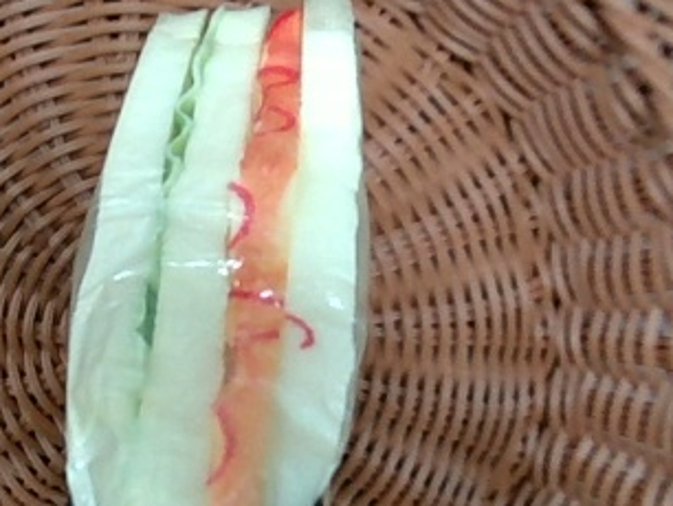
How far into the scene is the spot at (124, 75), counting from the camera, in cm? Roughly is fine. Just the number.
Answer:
22
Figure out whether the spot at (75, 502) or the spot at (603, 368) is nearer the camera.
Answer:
spot at (75, 502)
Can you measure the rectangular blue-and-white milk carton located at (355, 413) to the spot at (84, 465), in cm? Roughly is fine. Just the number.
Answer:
no rectangular blue-and-white milk carton visible
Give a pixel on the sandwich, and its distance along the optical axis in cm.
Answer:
(218, 355), 14 centimeters
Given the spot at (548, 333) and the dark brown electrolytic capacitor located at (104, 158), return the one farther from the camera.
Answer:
can't see any dark brown electrolytic capacitor
